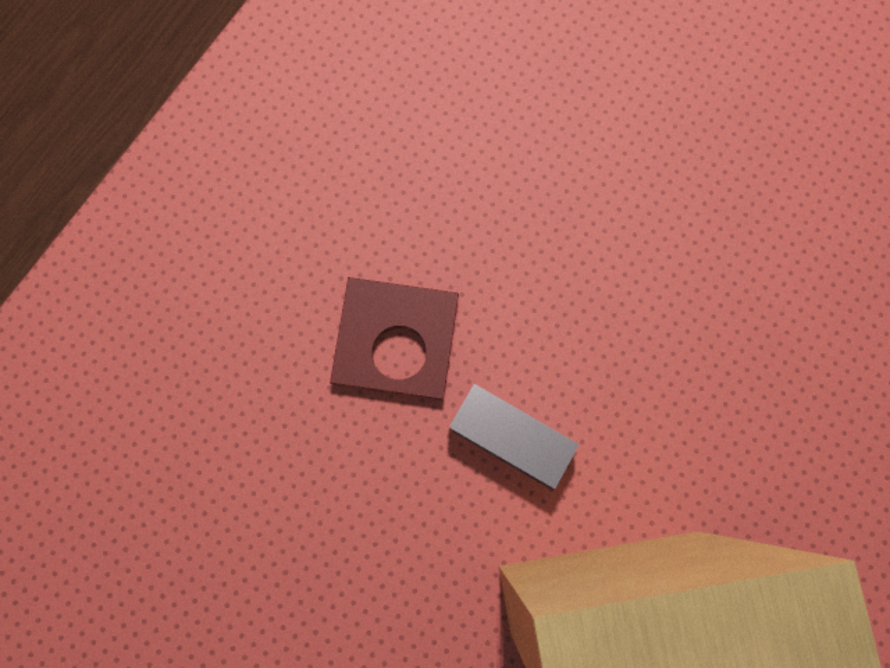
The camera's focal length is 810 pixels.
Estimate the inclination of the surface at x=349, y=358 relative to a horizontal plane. about 0°
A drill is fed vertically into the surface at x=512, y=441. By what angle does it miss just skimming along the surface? about 90°
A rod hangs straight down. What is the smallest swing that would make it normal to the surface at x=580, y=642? about 0°
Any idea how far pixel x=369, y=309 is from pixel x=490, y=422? about 10.4 cm
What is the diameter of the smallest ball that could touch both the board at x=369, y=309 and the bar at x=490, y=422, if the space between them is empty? about 1.2 cm
